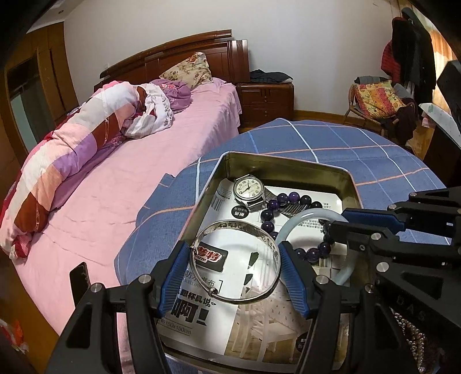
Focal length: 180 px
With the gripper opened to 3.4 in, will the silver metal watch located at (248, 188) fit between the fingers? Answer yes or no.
yes
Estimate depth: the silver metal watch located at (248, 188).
approx. 19.6 cm
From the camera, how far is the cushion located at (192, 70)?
approx. 125.4 cm
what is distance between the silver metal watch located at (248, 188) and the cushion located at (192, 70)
approx. 159.1 cm
